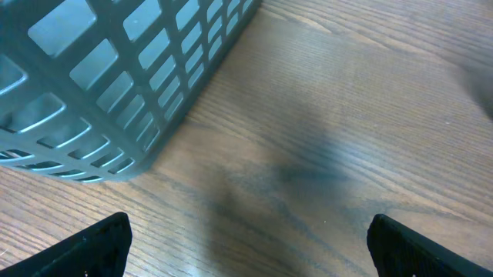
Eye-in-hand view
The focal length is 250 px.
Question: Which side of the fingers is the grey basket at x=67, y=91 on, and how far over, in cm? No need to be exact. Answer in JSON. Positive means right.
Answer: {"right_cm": -7}

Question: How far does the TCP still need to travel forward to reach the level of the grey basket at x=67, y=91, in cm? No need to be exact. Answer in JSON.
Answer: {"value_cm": 3}

